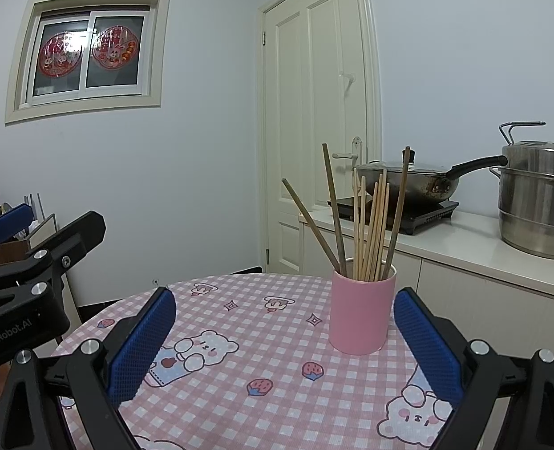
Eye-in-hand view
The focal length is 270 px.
the round desk at pixel (268, 372) or pixel (456, 87) nearer camera - the round desk at pixel (268, 372)
pixel (77, 247) depth from viewpoint - 10.5 centimeters
the round desk at pixel (268, 372) to the upright pink cylindrical cup at pixel (362, 310) straight line - 13.3 centimeters
